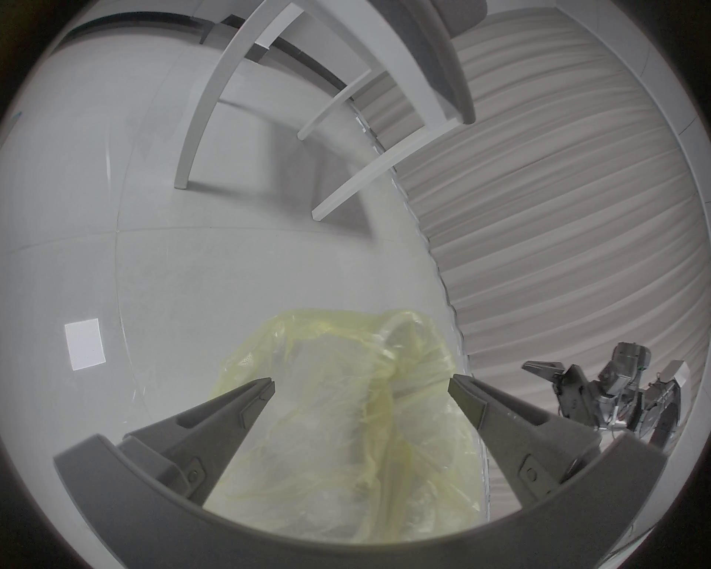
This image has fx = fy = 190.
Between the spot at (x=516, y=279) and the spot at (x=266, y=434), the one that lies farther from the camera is the spot at (x=516, y=279).
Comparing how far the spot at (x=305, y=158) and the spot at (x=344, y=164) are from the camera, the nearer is the spot at (x=305, y=158).
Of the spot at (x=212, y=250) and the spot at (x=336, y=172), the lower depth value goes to the spot at (x=212, y=250).
